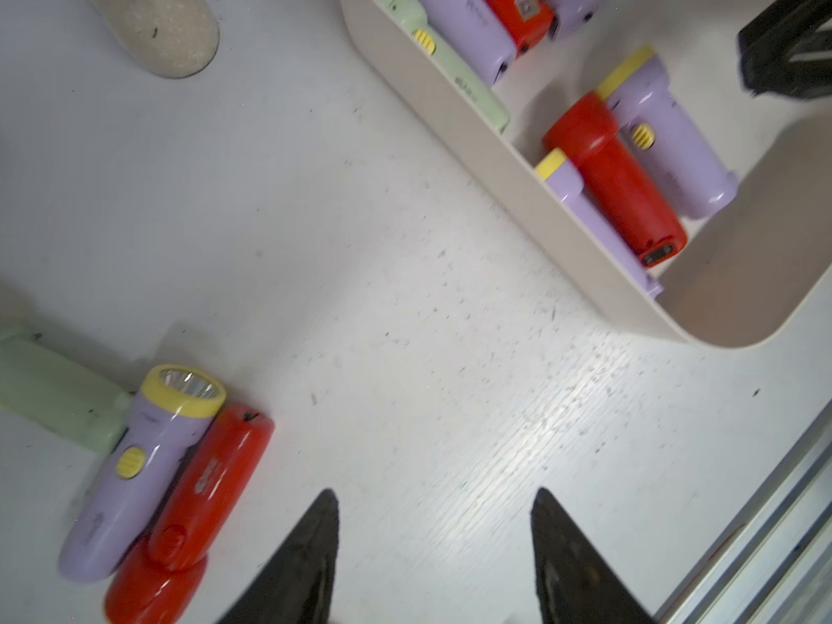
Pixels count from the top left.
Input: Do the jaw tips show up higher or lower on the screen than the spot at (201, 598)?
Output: Higher
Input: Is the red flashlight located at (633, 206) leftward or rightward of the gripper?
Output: Right
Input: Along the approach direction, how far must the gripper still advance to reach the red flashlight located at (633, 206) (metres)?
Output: 0.183 metres
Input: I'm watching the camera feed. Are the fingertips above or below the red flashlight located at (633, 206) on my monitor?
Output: Below
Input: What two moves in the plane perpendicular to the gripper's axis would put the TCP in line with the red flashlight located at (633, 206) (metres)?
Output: 0.140 metres to the right; 0.035 metres up
